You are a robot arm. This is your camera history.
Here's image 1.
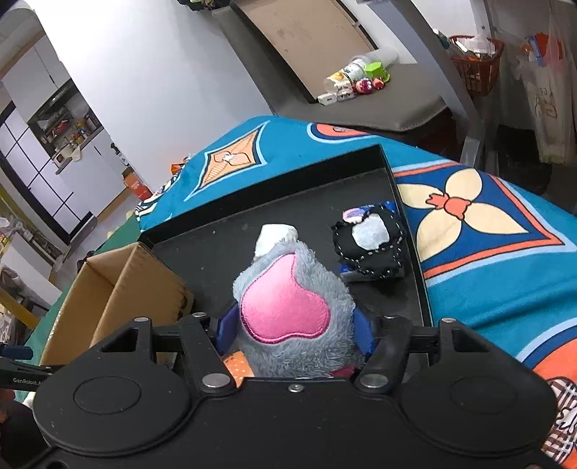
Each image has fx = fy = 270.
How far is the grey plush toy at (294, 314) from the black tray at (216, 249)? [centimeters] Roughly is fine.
Roughly 25 cm.
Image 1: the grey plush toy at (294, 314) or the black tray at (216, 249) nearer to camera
the grey plush toy
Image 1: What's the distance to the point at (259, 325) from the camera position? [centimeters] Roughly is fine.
Roughly 11 cm.
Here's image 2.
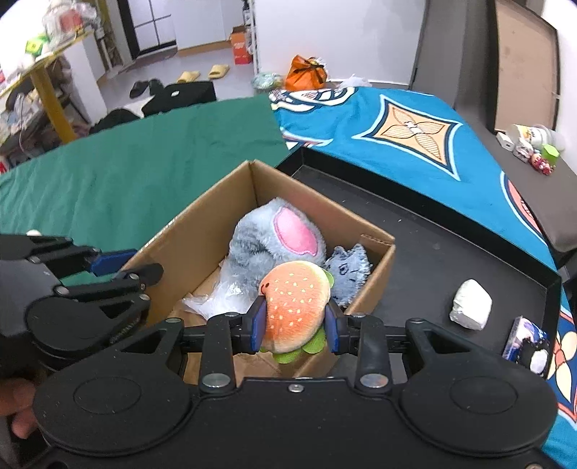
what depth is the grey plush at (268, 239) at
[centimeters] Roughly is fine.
Looks like 20 cm.
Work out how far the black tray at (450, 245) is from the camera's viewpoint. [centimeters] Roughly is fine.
Estimated at 29 cm.
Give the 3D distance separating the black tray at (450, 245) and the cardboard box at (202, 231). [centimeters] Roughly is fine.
Close to 28 cm.
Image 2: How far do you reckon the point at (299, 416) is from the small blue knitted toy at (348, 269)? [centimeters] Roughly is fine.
15 cm
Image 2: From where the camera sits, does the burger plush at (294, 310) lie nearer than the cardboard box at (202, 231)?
yes
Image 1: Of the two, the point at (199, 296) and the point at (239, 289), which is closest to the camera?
the point at (239, 289)
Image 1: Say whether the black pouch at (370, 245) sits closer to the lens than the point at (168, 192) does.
yes
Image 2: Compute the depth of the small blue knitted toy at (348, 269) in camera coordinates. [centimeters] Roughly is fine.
19 cm.
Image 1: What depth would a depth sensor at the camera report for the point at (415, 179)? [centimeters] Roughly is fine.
Close to 27 cm.
